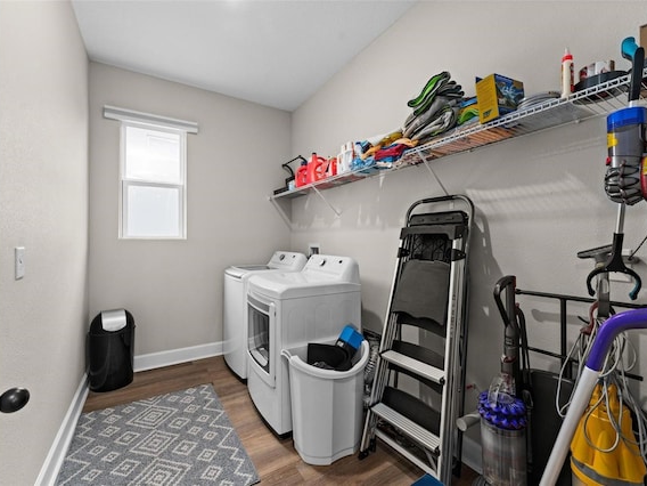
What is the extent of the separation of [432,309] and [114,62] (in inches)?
126

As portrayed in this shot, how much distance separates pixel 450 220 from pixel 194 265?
243 centimetres

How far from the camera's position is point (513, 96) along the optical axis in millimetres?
1339

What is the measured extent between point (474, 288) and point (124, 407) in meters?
2.47

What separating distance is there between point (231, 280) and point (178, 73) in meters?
1.95

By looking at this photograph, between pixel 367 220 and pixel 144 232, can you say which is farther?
pixel 144 232

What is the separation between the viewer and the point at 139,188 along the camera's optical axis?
2837mm

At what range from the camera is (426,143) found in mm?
1643

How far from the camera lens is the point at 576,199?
1.30 metres

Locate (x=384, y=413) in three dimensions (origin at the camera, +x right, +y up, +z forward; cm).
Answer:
(31, -88, 159)

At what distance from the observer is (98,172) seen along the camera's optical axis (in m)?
2.61

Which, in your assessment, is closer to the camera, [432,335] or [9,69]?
[9,69]

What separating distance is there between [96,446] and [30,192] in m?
1.49

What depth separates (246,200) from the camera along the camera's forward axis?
10.8 feet

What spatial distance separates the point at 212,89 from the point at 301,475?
328cm

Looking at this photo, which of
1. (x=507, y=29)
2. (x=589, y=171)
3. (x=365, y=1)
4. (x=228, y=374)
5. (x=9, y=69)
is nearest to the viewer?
(x=9, y=69)

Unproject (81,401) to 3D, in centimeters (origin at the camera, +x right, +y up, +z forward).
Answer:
(-175, -114, 216)

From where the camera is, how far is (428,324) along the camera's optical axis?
1.62 metres

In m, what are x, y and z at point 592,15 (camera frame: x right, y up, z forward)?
(1.07, 0.91, 1.25)

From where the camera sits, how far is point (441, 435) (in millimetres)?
1372

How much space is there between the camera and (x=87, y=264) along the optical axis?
2.52 metres

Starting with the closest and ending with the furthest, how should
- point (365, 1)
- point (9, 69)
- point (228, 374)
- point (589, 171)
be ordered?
point (9, 69) < point (589, 171) < point (365, 1) < point (228, 374)
